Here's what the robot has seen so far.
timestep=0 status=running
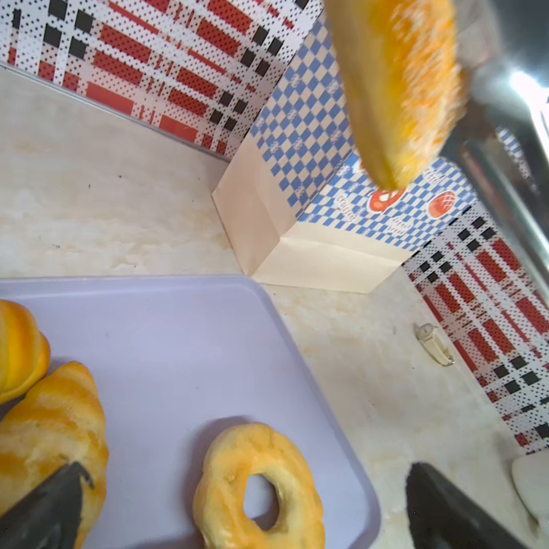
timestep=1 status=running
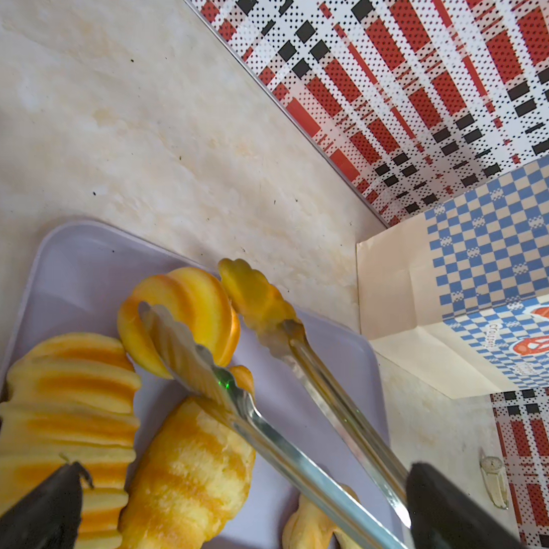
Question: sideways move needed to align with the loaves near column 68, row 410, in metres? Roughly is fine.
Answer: Approximately 0.08 meters to the left.

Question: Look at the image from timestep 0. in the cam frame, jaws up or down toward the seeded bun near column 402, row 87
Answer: Move up in the image.

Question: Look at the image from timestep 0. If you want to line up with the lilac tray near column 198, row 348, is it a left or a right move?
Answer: The answer is left.

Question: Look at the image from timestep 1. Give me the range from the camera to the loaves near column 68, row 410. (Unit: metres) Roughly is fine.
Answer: Roughly 0.15 meters from the viewpoint.

